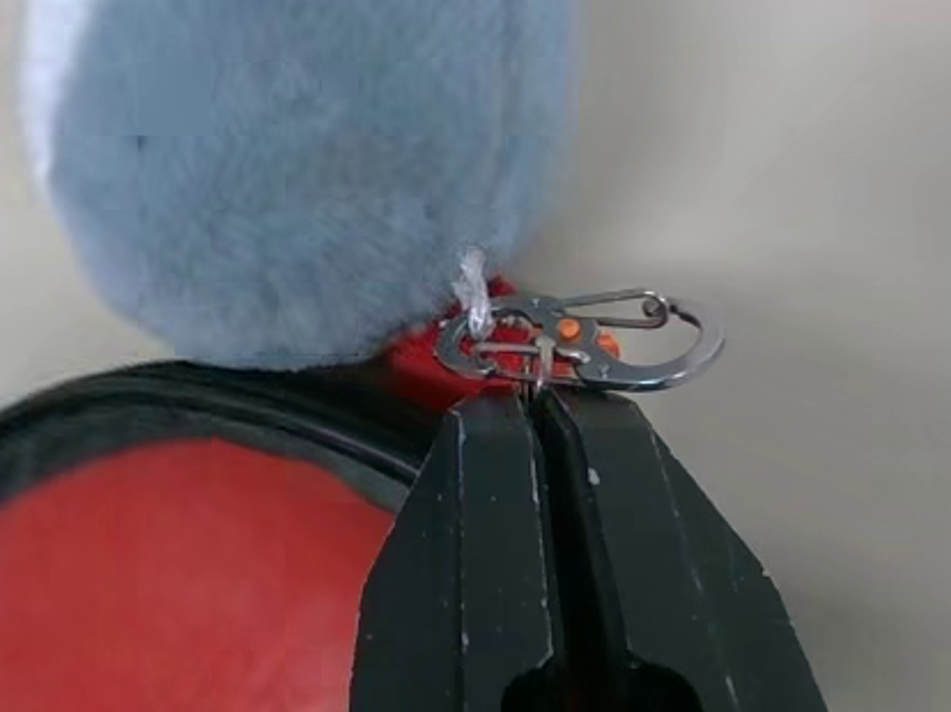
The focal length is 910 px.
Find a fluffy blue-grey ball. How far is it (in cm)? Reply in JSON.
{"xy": [297, 49], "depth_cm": 9.4}
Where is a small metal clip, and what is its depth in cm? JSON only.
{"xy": [561, 336], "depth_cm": 9.5}
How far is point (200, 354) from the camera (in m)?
0.11
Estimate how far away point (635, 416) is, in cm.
8.2
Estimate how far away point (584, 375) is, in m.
0.09
